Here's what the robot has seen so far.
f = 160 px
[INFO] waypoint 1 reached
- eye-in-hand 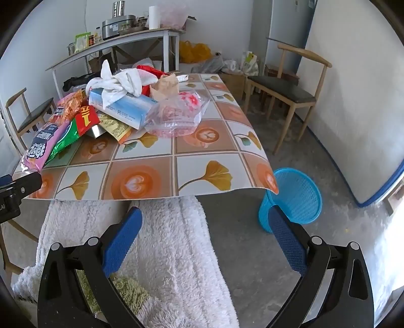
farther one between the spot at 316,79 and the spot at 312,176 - the spot at 316,79
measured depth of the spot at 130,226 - 3.5 inches
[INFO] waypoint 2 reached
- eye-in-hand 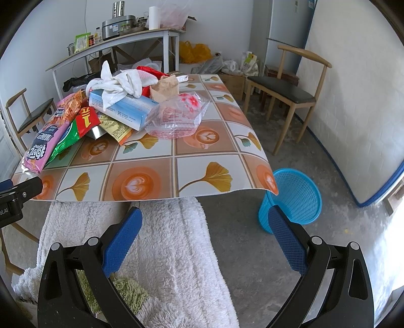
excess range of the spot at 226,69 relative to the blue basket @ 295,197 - 27.7 inches
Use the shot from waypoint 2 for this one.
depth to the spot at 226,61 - 51.7 inches
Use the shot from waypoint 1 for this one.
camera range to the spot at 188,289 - 6.1 inches
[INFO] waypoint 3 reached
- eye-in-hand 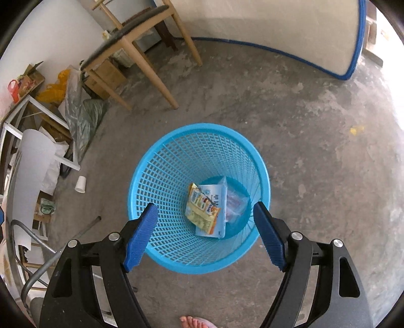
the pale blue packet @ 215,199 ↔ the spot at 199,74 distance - 25.0 inches
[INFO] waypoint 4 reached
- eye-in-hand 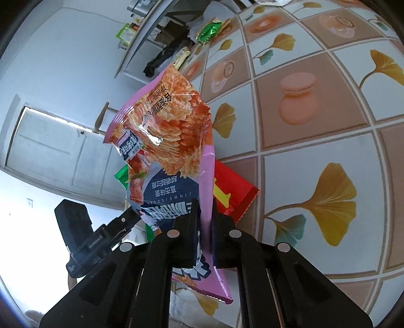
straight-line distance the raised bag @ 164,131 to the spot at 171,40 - 74.0 inches
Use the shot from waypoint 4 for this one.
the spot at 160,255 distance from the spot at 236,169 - 3.8 inches
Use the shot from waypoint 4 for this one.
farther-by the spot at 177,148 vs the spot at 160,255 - 2.6 inches
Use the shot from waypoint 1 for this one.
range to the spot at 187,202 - 11.2 inches
